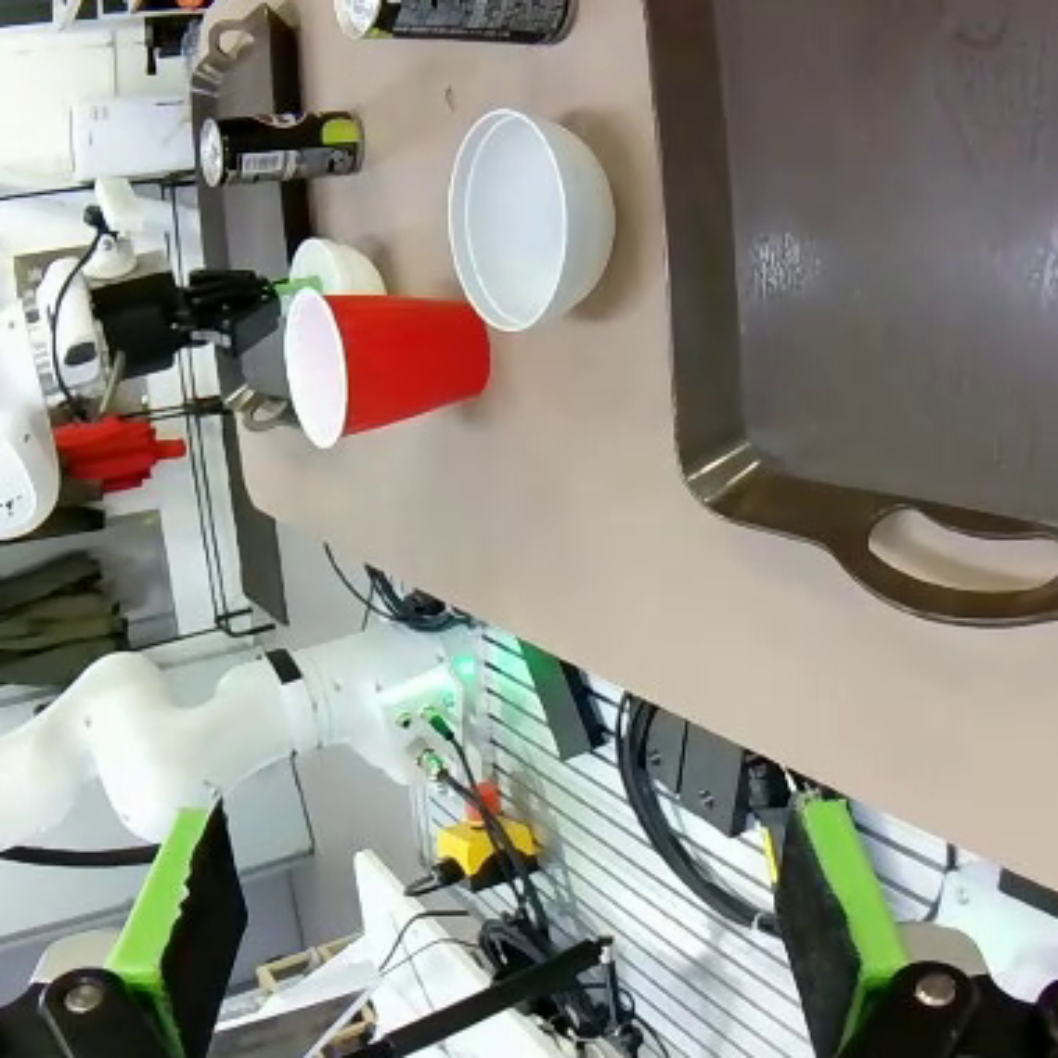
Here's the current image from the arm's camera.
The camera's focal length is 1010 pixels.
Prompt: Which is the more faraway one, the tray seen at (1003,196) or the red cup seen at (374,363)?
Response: the red cup

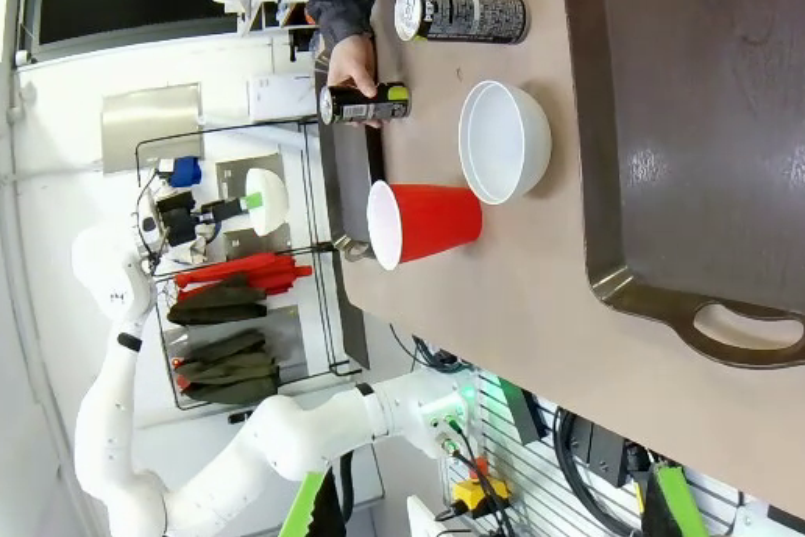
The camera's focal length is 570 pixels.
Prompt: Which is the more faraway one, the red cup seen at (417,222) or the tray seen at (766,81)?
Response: the red cup

